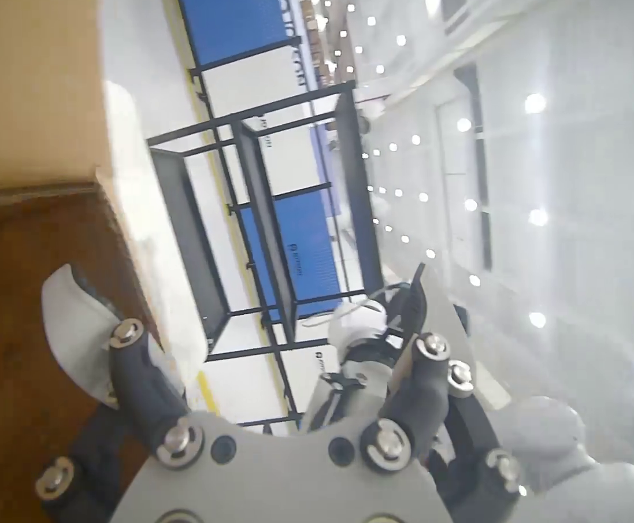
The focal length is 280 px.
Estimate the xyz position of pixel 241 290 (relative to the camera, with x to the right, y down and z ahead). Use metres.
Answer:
(-0.894, 0.350, 3.212)

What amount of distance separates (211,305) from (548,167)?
4.756 m

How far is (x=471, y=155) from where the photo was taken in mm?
4822

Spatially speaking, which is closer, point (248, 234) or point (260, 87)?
point (260, 87)

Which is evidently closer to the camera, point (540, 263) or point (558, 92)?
point (558, 92)

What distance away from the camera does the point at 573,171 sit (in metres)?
3.657

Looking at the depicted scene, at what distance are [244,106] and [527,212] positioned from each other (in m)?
4.288

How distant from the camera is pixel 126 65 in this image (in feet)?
4.901

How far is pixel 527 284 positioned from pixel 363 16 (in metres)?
5.116

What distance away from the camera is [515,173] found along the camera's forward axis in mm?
4331

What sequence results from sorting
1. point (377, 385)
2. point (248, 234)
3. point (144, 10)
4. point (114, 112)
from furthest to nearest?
1. point (248, 234)
2. point (144, 10)
3. point (114, 112)
4. point (377, 385)

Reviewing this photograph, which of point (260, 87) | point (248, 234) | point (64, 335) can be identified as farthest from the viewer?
point (248, 234)

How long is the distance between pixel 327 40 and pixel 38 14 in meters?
5.818

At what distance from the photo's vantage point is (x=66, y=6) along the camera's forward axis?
0.116 meters

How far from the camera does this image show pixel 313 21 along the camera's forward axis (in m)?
4.226

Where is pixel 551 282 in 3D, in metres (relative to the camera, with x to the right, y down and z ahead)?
(3.426, 0.303, 4.297)

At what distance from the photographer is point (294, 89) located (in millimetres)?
2639

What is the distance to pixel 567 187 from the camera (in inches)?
148.60

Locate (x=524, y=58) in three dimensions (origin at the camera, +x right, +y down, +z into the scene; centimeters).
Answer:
(277.7, -269.4, 369.0)

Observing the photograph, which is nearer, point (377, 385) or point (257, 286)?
point (377, 385)

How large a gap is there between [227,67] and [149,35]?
815 mm

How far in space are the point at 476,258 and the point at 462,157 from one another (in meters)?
1.824

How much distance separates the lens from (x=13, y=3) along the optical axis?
0.087m
